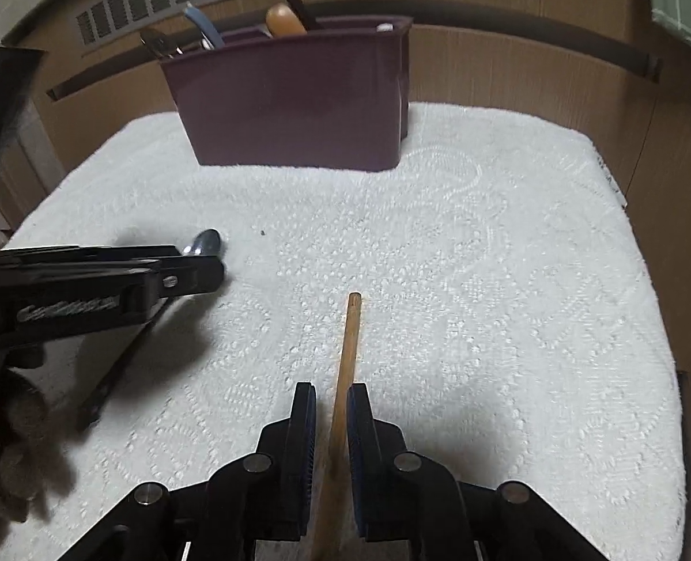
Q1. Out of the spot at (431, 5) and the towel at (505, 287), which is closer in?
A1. the towel at (505, 287)

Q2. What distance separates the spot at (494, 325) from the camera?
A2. 15.6 cm

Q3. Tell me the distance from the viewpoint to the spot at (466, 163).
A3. 25.1 cm

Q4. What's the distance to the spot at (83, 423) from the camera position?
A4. 13.4 cm

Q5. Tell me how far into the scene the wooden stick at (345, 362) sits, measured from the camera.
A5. 15.1 cm

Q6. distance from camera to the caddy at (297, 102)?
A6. 22.2 cm

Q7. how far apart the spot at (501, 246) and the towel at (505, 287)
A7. 3.0 cm

